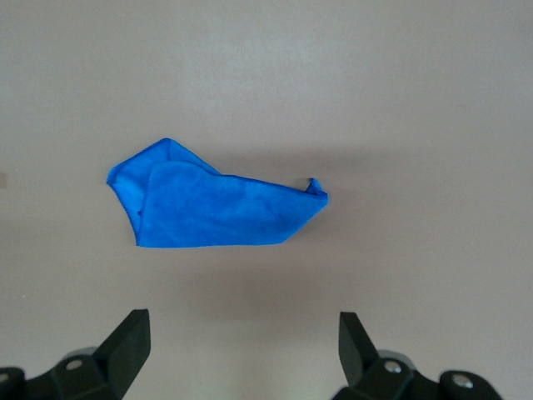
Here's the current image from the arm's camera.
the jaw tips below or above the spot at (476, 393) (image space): above
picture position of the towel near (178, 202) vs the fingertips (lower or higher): higher
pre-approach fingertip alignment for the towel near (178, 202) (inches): 4.4 to the left, 1.0 up
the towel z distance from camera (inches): 17.7
